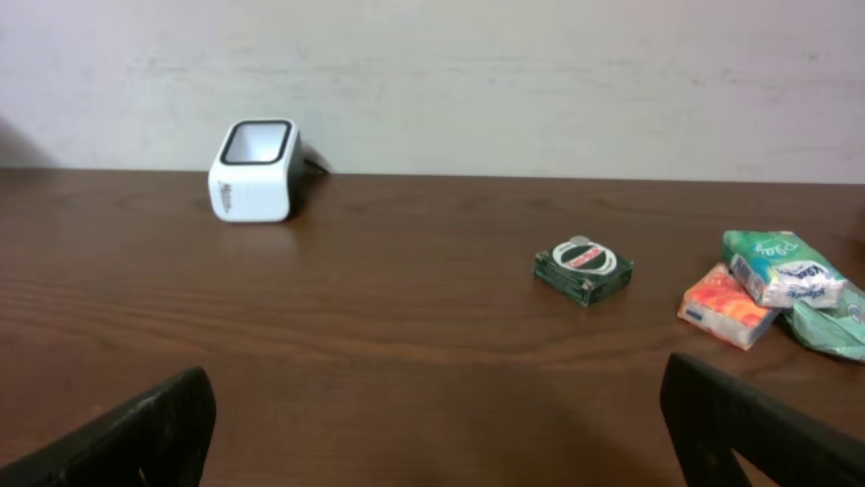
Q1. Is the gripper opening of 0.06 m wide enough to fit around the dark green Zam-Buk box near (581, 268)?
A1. Nope

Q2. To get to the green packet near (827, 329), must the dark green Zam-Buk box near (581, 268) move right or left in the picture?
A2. right

